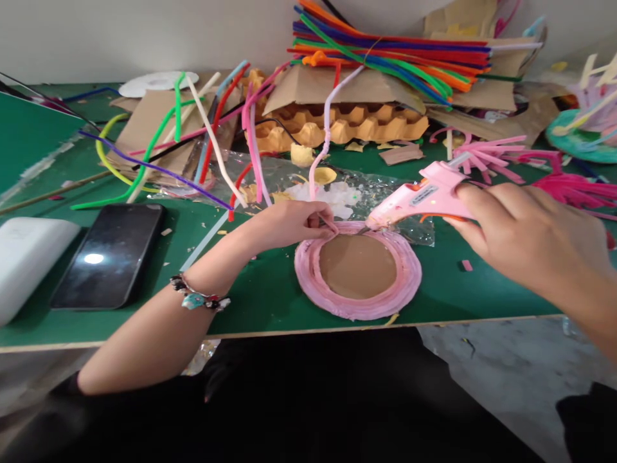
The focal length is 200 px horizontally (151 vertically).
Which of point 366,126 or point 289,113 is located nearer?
point 366,126

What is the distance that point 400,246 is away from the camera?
25.3cm

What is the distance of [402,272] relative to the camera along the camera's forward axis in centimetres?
23.8

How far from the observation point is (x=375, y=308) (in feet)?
0.70

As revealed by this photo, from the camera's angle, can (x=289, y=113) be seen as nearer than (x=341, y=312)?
No

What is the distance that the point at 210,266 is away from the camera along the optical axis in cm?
16.7

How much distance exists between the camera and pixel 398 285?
0.751 ft

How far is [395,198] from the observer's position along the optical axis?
20.4 centimetres

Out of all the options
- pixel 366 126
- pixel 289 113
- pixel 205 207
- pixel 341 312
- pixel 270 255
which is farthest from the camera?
pixel 289 113

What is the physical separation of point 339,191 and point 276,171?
103 mm

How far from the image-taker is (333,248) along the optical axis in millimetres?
252

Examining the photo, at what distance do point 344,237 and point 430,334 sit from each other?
93.0 centimetres

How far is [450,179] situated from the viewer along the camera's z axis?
6.80 inches

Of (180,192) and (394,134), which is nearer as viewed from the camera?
(180,192)

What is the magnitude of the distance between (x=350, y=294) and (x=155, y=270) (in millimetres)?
224

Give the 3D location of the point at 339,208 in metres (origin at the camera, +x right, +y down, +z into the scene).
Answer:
(0.042, -0.042, 0.284)

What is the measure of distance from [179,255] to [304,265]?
5.97 inches

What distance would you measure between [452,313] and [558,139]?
0.44 metres

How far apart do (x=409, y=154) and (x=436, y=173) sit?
0.20 m

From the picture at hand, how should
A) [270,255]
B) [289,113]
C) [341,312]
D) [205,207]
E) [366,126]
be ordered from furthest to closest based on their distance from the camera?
[289,113]
[366,126]
[205,207]
[270,255]
[341,312]

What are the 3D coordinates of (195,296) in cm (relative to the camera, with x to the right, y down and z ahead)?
(-9.0, 6.9, 15.8)

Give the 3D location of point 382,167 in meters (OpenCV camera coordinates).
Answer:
(0.118, -0.136, 0.332)

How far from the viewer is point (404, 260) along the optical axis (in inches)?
9.59
